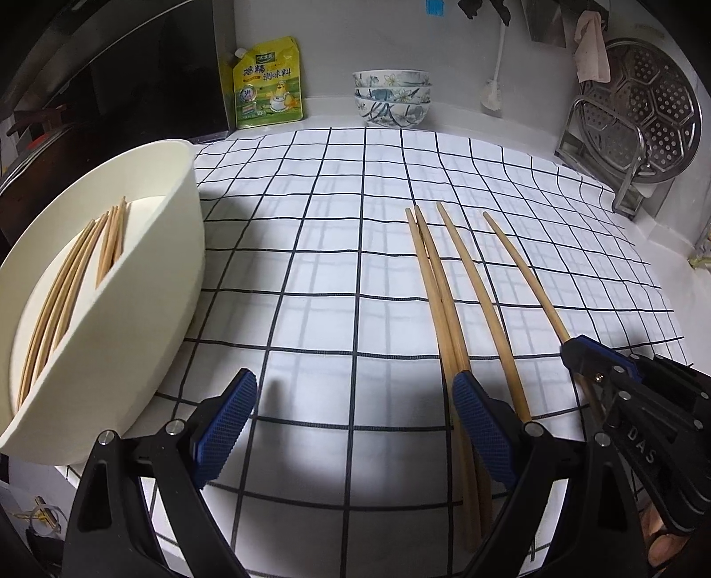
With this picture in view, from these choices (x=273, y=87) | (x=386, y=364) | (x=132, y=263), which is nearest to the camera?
(x=132, y=263)

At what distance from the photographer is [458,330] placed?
14.7cm

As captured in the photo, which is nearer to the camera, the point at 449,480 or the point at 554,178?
the point at 449,480

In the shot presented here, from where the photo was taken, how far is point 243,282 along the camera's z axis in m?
0.170

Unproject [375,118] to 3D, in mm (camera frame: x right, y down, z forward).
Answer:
(29, -257, 326)

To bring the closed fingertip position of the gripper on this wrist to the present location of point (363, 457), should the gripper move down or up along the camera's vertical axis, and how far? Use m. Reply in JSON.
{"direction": "down", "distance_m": 0.037}

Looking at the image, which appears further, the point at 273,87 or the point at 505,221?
the point at 273,87

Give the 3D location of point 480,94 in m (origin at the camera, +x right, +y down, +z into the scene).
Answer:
(0.234, -0.382, 0.362)

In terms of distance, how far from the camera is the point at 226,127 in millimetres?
371

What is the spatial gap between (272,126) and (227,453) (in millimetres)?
491

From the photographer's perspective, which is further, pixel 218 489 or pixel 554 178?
pixel 554 178

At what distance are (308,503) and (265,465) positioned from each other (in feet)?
0.085

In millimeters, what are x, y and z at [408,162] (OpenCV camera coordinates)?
(61, -155, 281)

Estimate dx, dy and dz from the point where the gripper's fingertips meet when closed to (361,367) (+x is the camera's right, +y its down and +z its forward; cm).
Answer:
(0.3, 0.0, 0.5)

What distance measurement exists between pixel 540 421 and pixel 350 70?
538mm

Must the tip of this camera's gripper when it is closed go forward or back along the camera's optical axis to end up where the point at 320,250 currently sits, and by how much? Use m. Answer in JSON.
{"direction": "forward", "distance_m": 0.058}

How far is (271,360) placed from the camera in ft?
0.448

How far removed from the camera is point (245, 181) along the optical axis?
255 mm

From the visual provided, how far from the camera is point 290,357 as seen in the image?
13.8 cm

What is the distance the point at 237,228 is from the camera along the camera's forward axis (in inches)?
8.06

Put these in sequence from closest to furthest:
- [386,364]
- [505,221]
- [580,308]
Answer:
[386,364] → [580,308] → [505,221]

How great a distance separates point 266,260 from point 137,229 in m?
0.129

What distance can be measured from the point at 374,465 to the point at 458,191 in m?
0.252

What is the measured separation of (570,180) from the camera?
0.909 ft

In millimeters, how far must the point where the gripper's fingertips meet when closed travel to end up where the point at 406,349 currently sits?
31

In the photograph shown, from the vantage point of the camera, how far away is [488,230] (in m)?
0.212

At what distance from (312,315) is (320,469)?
84 millimetres
